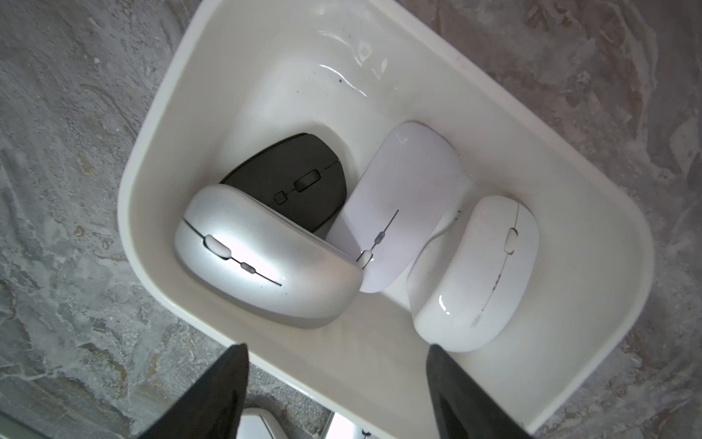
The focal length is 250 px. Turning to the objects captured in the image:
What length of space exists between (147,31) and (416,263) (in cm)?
23.7

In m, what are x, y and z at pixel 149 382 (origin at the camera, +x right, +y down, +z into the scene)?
(-0.172, 0.129, 0.203)

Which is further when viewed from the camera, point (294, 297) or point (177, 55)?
point (294, 297)

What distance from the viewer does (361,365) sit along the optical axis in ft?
0.534

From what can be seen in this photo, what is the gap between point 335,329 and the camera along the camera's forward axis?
0.172 m

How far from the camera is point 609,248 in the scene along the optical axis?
0.459ft

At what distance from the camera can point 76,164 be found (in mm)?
167

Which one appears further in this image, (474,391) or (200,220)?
(200,220)

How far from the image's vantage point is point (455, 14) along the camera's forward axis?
0.534 feet

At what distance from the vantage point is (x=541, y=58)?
171mm

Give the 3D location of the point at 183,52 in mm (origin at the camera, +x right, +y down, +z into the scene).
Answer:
(-70, -65, 98)

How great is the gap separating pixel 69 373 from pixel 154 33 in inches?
10.41

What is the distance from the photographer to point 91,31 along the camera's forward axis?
0.499 feet

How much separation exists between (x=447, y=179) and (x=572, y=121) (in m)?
0.100

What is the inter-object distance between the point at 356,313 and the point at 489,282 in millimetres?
94

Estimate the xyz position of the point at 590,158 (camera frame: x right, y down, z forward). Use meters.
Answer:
(0.170, -0.040, 0.186)

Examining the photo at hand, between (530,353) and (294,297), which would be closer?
(294,297)

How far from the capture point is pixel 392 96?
0.165 metres

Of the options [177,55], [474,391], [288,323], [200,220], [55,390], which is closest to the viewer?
[474,391]

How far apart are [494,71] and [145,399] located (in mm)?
364

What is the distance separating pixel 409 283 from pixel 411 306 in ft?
0.054

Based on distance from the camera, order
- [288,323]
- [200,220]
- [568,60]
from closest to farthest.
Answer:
1. [200,220]
2. [288,323]
3. [568,60]

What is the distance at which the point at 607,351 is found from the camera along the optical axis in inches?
5.44
